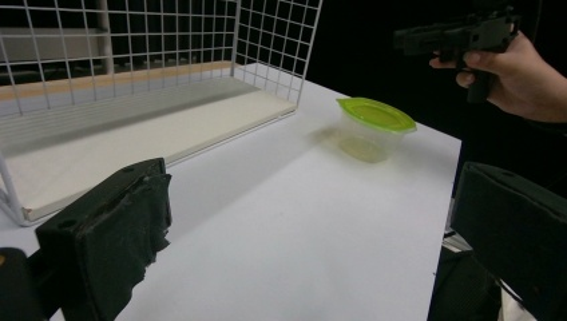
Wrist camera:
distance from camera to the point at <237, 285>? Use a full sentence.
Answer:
The photo places the point at <237, 285> at a depth of 209 mm.
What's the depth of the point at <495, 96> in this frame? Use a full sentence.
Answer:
The photo places the point at <495, 96> at a depth of 375 mm.
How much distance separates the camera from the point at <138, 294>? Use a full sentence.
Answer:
From where the picture was taken, the point at <138, 294> is about 188 mm away.
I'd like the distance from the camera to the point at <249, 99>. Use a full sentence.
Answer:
By my estimate, the point at <249, 99> is 482 mm from the camera.
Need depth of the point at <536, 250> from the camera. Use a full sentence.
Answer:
Looking through the camera, the point at <536, 250> is about 67 mm away.
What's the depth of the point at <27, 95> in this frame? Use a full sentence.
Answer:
From the lens, the point at <27, 95> is about 357 mm away.
